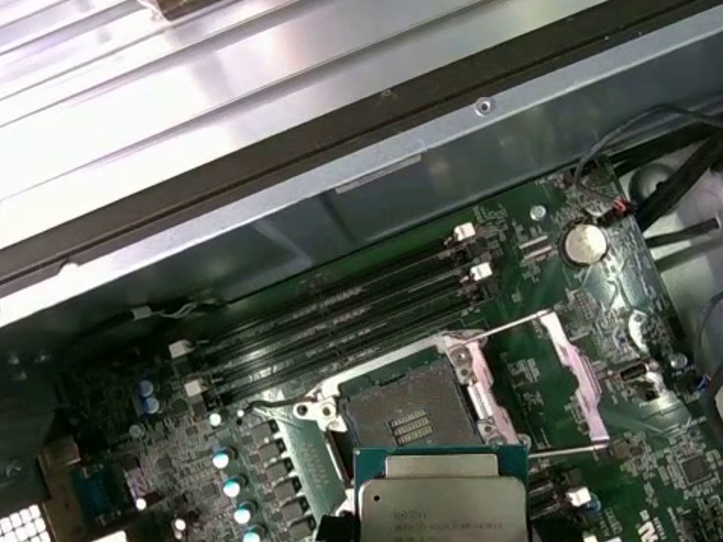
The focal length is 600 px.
[request] Let me know the depth of the spot at <312, 438>. Answer in a sentence.
[reply] Its depth is about 0.296m.
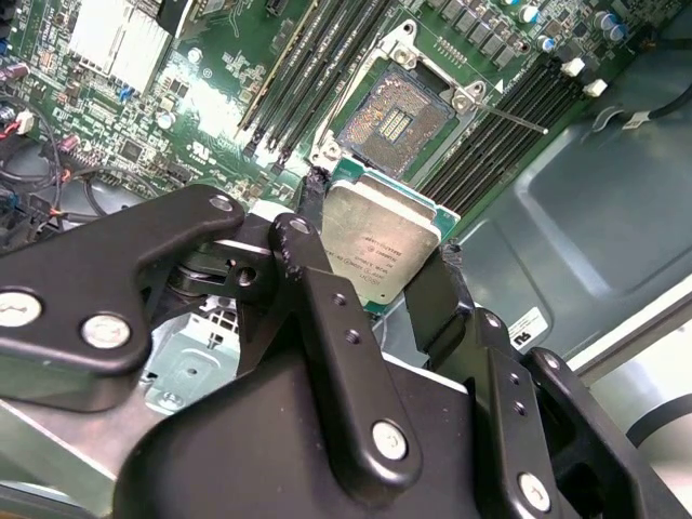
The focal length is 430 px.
[request] Let me know the depth of the spot at <526, 224>. Answer in a sentence.
[reply] Its depth is about 0.265m.
